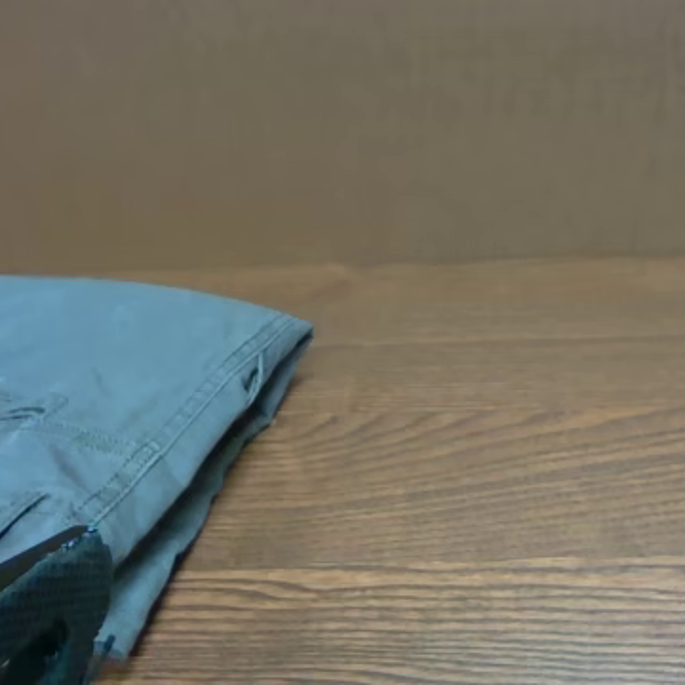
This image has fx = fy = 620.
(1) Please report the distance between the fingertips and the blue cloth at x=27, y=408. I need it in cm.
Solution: 28.3 centimeters
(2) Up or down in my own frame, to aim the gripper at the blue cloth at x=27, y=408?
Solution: down
